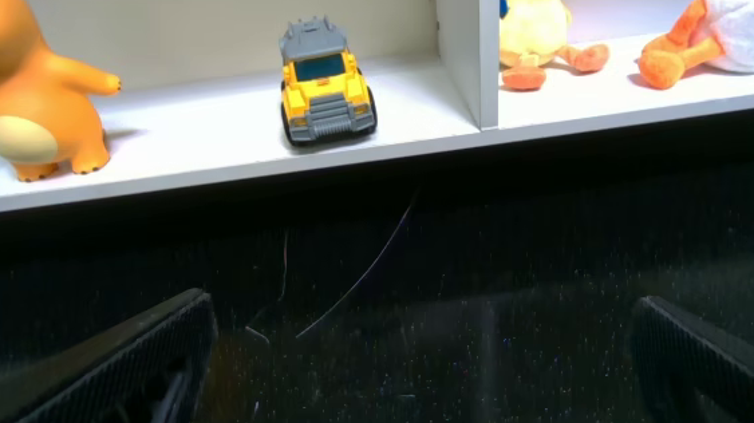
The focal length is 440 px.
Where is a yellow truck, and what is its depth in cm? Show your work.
Location: (327, 85)
Edges: (282, 87), (361, 73)
Size in pixels = √((361 - 282)² + (87 - 73)²) = 80 px
Actual size ≈ 5.5 cm
Depth = focal length × actual size / size in pixels = 440 × 5.5 / 80 = 30.2 cm
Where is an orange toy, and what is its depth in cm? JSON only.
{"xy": [31, 95], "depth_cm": 27.5}
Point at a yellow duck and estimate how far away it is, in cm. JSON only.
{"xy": [539, 22], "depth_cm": 34.1}
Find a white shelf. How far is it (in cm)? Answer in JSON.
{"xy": [190, 142], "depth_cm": 33.0}
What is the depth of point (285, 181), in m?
0.464
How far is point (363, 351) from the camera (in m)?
0.278
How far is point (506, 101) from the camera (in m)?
0.326
